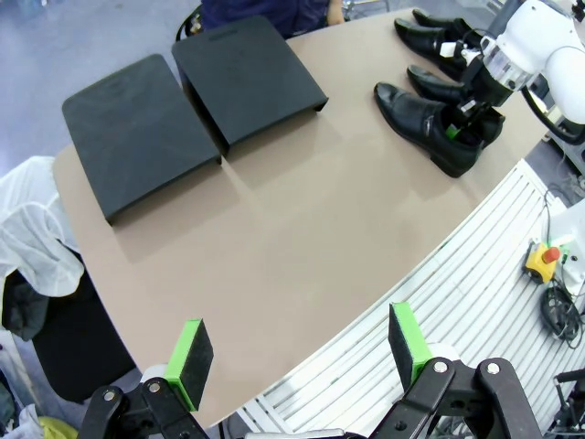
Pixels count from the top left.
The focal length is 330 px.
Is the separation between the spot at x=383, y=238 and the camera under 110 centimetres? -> Yes.
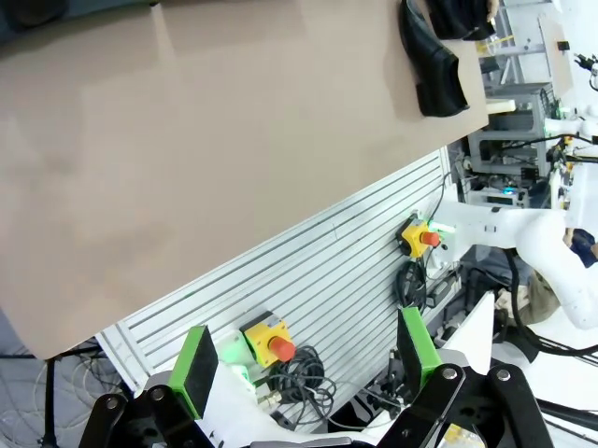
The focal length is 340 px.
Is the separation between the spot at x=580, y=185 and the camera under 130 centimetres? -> No.
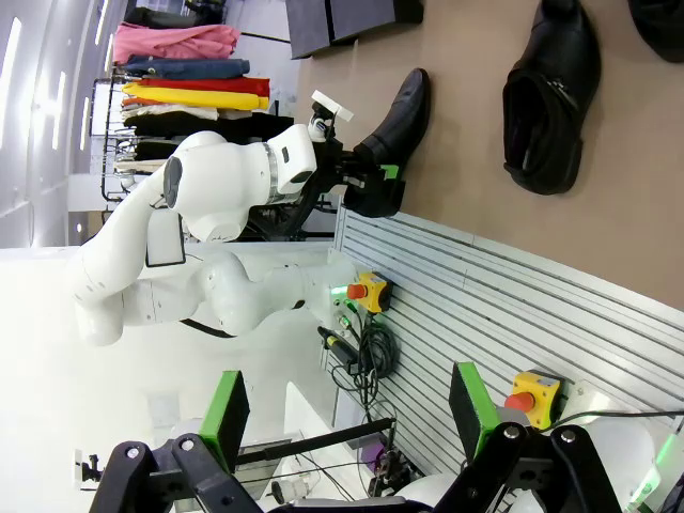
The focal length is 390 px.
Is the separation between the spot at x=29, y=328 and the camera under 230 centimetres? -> Yes.
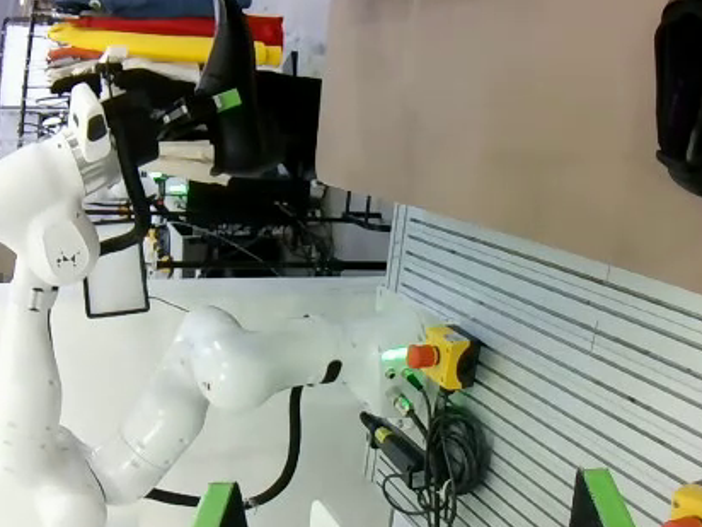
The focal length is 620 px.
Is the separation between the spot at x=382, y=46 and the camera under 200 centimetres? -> Yes.
